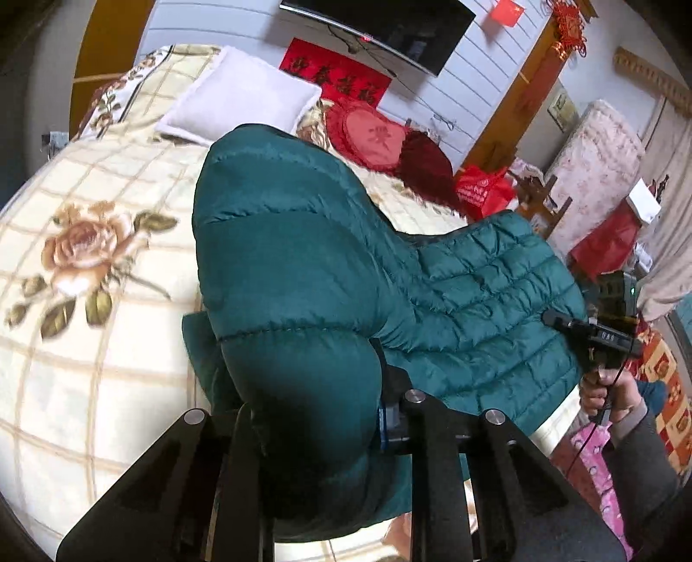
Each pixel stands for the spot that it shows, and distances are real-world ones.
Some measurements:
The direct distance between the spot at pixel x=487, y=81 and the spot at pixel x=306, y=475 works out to 67.1 inches.
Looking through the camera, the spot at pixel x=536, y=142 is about 51.9 inches away.
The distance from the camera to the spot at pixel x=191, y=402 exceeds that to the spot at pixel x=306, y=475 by 5.5 inches.
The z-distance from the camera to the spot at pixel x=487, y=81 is 39.3 inches.
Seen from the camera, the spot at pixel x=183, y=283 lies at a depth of 11.4 inches.
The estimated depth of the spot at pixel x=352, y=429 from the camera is 2.7 inches.
